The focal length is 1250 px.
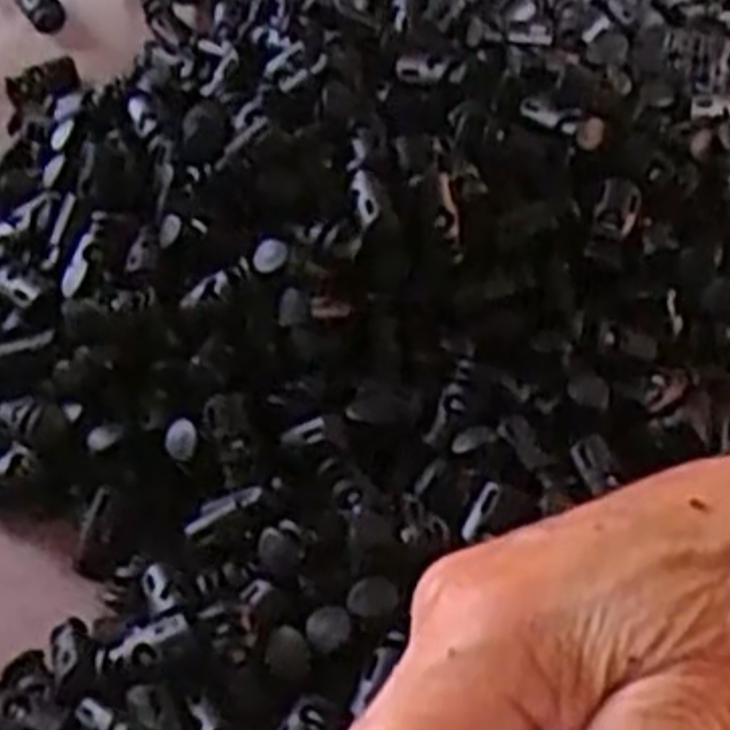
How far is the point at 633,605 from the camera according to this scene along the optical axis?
0.20 meters

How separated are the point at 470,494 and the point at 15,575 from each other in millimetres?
132

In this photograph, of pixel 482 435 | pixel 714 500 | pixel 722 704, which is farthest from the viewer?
pixel 482 435

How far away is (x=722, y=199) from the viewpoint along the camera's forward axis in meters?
0.39

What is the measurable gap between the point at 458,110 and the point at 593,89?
4.3cm

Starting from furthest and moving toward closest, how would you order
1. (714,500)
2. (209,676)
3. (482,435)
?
1. (482,435)
2. (209,676)
3. (714,500)

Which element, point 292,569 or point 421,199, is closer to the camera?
point 292,569

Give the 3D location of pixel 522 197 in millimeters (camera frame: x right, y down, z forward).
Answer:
(48, -51, 381)

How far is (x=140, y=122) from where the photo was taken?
417 mm

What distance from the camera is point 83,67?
0.48 meters

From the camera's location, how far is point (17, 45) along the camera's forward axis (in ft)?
1.59

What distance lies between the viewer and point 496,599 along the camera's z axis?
20.4 cm

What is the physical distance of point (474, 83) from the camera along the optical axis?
39.4cm

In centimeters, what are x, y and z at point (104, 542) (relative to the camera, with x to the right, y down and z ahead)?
(-7.3, 5.0, 35.1)

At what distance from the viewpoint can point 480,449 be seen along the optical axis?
1.151 feet

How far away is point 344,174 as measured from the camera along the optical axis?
1.238 feet

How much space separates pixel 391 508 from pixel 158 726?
8.5 centimetres

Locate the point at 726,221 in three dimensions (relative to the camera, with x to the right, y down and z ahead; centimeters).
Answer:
(11.2, -4.4, 38.7)

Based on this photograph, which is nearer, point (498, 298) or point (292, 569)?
point (292, 569)

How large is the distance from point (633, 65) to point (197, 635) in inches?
9.10

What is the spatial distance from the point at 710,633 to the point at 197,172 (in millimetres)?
237

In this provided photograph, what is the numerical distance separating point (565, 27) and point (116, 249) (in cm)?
17.0

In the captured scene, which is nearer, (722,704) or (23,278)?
(722,704)
